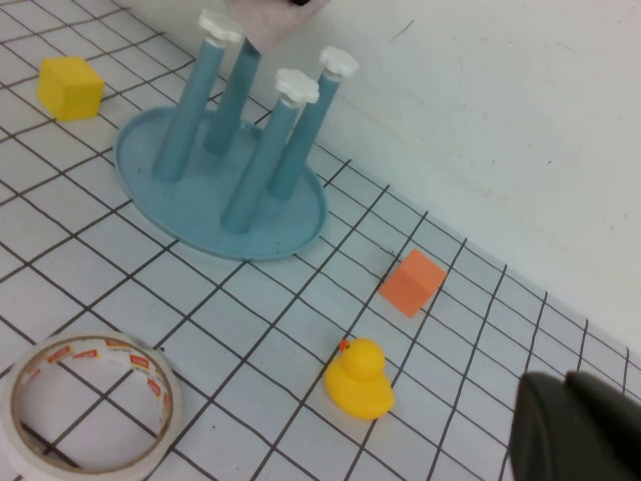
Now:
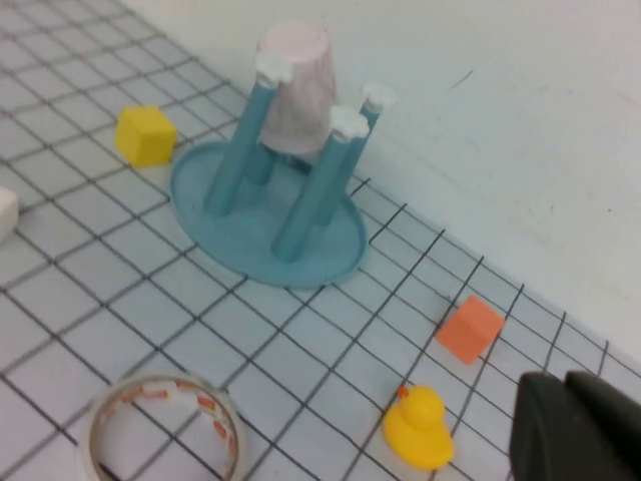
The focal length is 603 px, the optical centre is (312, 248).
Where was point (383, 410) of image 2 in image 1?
[324, 363]
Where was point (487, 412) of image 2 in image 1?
[428, 362]
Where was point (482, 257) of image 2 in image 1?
[426, 211]
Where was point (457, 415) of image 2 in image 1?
[398, 366]
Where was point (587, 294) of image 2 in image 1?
[527, 246]
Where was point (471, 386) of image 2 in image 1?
[413, 337]
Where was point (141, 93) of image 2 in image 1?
[67, 44]
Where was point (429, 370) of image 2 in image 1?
[371, 323]
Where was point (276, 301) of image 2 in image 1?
[215, 258]
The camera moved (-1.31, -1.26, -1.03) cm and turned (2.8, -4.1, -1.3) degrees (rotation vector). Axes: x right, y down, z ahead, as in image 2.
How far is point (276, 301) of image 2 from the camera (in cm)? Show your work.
In image 1: (215, 258)
Lens distortion: small
With the camera's turn undone = (215, 258) rotated by (-2.8, 4.1, 1.3) degrees = (258, 286)
Shift in x = 258 - 276 = -18 px
Pixels from centre = 258 - 312 = -54 px
Depth = (focal length * move right - pixels from centre * move ahead) / shift = (603 * (-1.31) - (-54) * (-1.03)) / (-18) = (-789.93 - 55.62) / (-18) = -845.55 / (-18) = 47.0 cm
